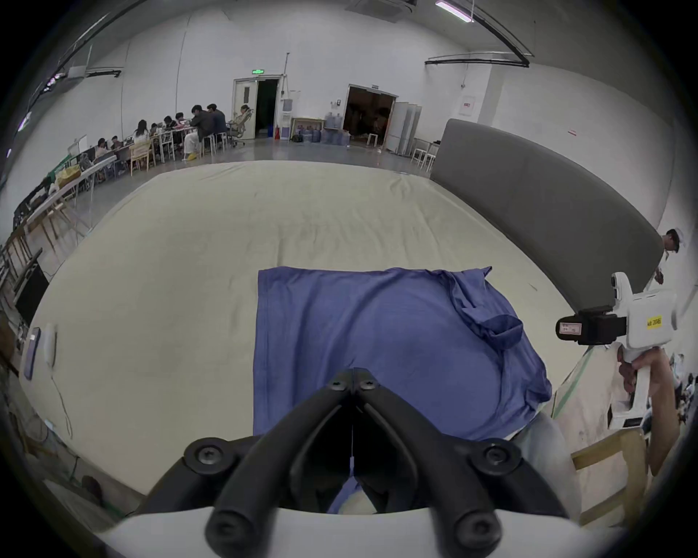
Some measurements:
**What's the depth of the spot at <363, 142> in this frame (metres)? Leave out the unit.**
6.45

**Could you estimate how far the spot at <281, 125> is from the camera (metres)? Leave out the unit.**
4.85

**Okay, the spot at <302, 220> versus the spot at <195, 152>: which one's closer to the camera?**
spot at <302, 220>

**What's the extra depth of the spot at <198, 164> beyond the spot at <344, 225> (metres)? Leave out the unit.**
2.18

